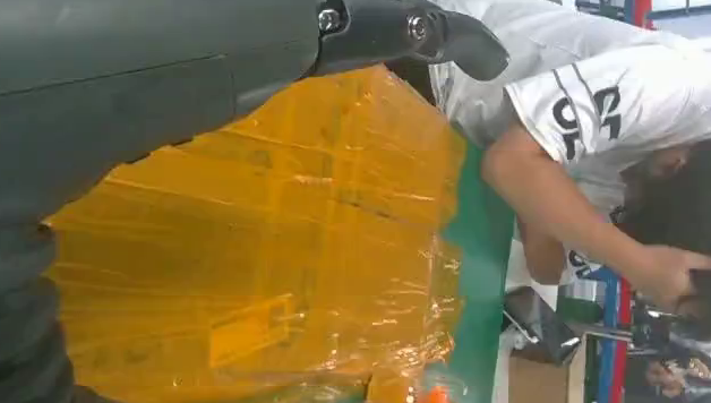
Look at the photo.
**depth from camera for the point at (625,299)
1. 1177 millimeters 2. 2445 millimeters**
2. 2445 millimeters

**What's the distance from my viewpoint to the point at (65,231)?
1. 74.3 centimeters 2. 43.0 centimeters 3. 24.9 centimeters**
3. 24.9 centimeters

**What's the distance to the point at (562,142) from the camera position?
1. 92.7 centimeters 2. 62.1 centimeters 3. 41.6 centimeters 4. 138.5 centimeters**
2. 62.1 centimeters

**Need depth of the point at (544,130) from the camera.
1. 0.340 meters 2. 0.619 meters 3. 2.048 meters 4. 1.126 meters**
2. 0.619 meters

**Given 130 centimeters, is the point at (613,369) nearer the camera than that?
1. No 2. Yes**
1. No

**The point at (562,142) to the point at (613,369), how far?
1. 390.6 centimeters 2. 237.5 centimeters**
2. 237.5 centimeters

